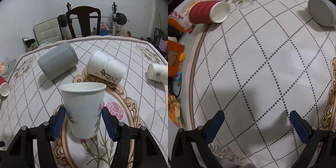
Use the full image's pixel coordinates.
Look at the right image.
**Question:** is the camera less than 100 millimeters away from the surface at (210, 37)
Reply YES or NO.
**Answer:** NO

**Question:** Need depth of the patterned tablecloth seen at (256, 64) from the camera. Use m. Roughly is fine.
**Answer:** 0.12 meters

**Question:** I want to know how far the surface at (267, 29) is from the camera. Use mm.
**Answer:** 119 millimeters

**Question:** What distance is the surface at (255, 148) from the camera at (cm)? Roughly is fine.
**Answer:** 12 centimeters

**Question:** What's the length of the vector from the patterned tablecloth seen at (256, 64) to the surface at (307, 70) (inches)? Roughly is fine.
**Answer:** 3 inches

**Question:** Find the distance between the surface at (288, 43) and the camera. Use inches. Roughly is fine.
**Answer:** 4 inches

